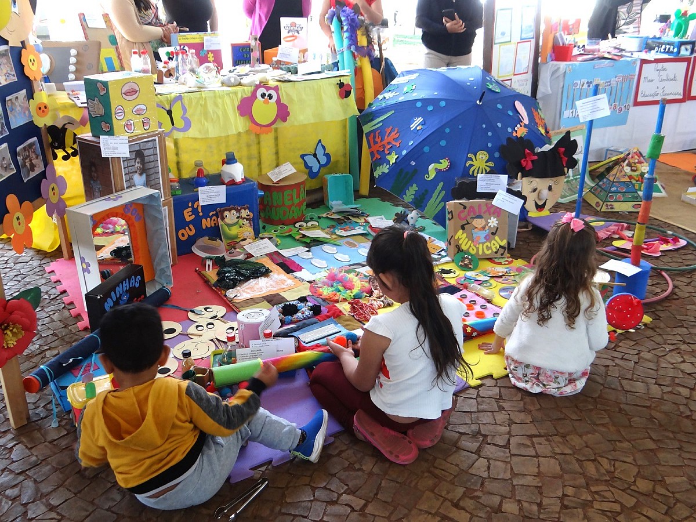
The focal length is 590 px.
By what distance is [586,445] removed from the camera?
2367mm

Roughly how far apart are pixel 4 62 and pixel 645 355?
3.25m

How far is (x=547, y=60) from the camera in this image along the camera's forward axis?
18.3ft

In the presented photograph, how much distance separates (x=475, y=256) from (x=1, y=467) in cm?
288

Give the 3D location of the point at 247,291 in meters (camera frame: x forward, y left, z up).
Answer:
(3.49, 0.60, -0.18)

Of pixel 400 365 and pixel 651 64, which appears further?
pixel 651 64

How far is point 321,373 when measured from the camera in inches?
100.0

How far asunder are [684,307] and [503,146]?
141cm

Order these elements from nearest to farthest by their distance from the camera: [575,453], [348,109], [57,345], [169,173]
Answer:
[575,453] → [57,345] → [169,173] → [348,109]

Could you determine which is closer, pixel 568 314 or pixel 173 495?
pixel 173 495

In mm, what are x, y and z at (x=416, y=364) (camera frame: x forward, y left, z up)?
(2176, -253, -384)

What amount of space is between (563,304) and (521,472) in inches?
28.2

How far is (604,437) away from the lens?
241cm

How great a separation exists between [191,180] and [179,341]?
4.91 ft

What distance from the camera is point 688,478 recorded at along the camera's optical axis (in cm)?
220

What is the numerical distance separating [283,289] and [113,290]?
1.00 metres

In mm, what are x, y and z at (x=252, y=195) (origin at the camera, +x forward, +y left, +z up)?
(4113, 673, 458)

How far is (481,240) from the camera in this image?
3.96m

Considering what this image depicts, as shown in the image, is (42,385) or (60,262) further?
(60,262)

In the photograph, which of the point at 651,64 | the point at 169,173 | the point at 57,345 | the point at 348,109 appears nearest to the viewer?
the point at 57,345

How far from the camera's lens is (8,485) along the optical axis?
2154mm

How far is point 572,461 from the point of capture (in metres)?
2.28

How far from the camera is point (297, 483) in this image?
218 centimetres
